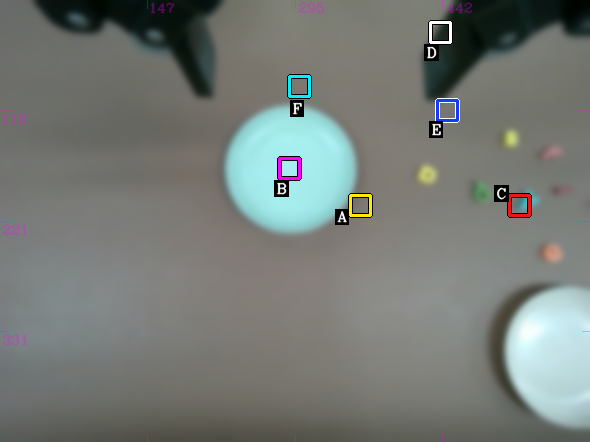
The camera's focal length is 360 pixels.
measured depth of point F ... 58.7 cm
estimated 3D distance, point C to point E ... 19.4 cm
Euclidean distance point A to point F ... 22.2 cm
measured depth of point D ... 13.4 cm
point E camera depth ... 58.9 cm
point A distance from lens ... 56.6 cm
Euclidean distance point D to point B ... 43.5 cm
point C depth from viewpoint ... 56.8 cm
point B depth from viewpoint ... 56.5 cm
